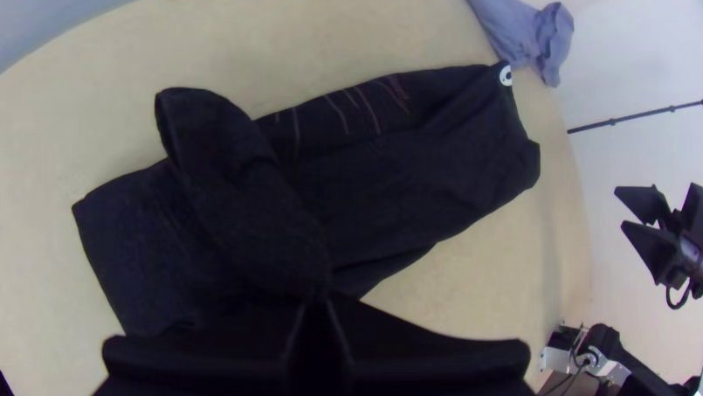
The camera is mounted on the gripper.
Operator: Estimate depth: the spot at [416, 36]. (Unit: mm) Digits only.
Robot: 327
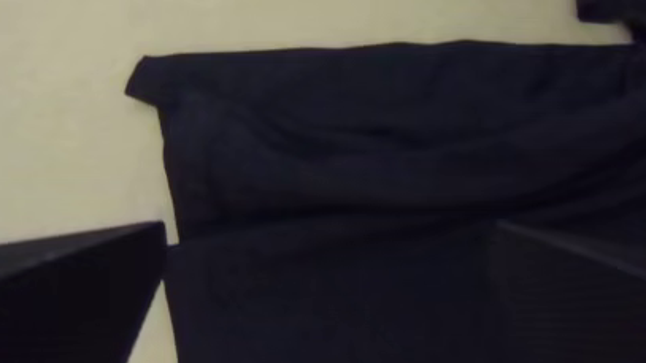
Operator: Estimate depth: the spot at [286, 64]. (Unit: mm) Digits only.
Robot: 349
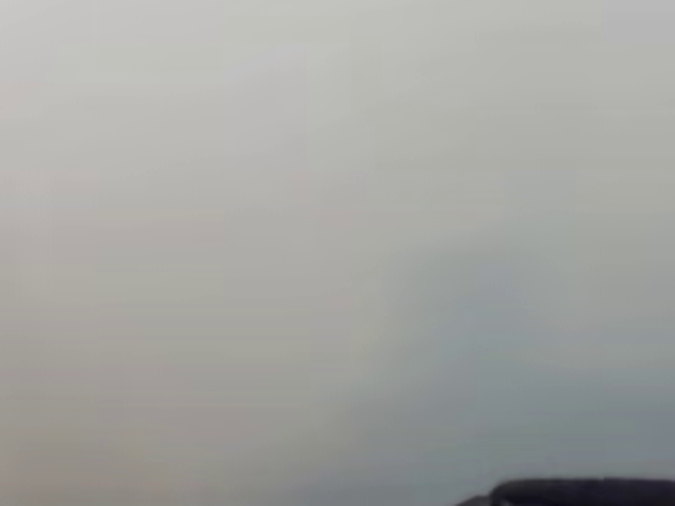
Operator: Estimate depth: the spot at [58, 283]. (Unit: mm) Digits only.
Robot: 456
